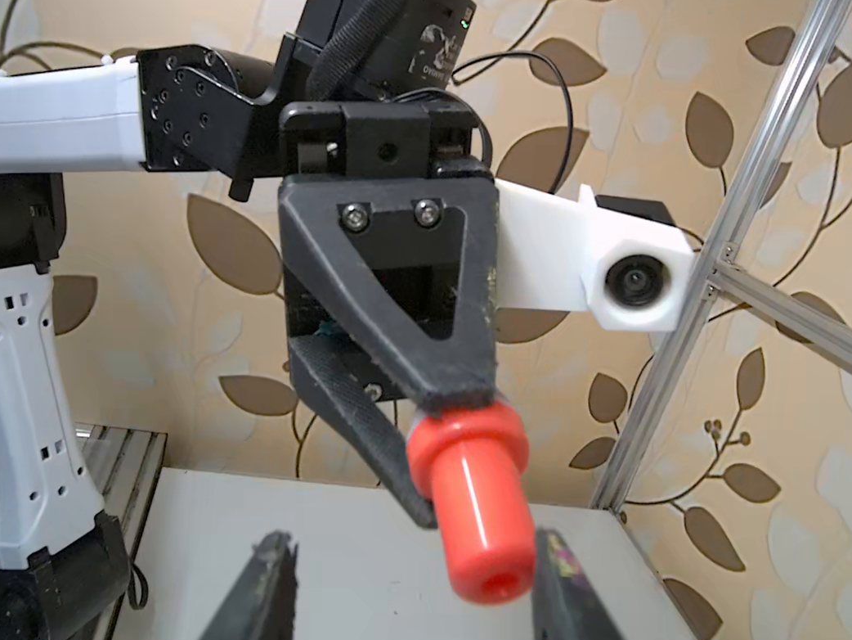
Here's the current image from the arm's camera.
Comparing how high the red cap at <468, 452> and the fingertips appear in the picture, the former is higher.
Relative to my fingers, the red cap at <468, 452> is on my right.
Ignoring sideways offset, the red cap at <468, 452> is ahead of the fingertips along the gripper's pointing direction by 2 cm.
